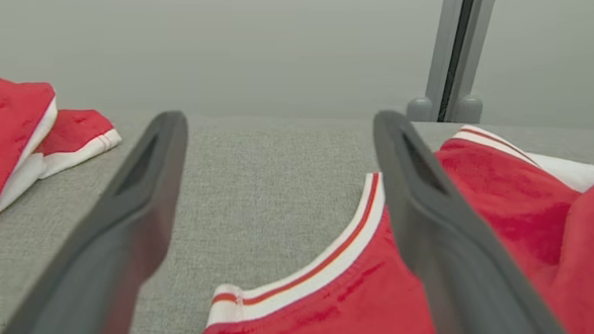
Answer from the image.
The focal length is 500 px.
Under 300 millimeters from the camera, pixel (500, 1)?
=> No
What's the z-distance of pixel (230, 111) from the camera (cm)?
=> 75.5 centimeters
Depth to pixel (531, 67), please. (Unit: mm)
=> 753 millimeters
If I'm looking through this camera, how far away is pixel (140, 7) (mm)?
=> 669 millimeters
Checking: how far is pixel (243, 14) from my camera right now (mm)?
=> 681 millimeters
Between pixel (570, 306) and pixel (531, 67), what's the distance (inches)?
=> 24.7 inches
